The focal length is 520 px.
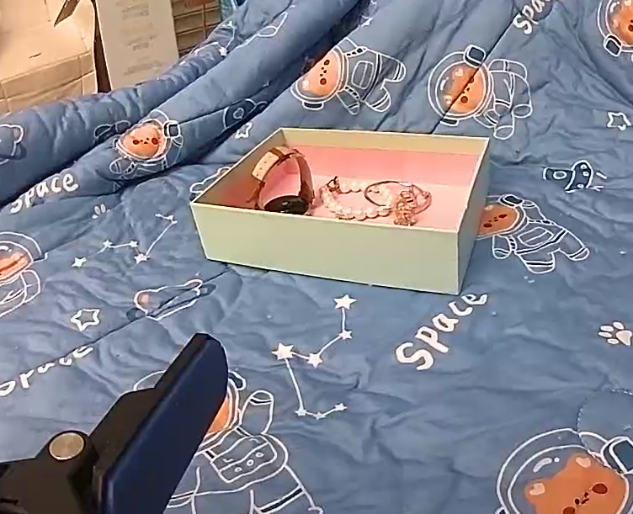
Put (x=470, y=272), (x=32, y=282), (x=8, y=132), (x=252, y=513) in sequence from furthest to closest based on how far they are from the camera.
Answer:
(x=8, y=132), (x=32, y=282), (x=470, y=272), (x=252, y=513)

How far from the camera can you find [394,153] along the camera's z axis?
0.447m

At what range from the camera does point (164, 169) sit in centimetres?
51.8

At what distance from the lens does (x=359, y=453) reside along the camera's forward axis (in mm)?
238

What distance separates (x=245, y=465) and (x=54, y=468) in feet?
0.592

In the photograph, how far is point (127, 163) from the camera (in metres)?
0.489

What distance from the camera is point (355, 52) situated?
0.484m

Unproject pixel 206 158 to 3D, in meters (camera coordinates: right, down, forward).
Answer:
(-0.120, -0.102, 0.542)

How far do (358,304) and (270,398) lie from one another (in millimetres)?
90

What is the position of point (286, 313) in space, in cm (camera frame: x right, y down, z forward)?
(-2.0, 3.7, 33.6)

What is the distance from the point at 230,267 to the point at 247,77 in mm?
227

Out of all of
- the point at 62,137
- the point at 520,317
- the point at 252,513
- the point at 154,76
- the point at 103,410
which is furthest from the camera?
the point at 154,76

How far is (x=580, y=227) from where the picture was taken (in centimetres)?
36.0

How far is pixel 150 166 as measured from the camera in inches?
19.87

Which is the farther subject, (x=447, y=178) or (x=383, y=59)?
(x=383, y=59)

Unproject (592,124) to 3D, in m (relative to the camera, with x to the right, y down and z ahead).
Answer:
(0.272, -0.130, 0.449)

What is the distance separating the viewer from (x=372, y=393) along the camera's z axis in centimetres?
27.1

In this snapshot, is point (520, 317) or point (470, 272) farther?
point (470, 272)

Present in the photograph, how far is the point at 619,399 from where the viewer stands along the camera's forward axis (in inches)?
9.23

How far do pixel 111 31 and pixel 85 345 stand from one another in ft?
1.784

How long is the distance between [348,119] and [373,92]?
37 millimetres

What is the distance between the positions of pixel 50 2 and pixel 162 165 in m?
1.159

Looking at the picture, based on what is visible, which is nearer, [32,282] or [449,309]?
[449,309]
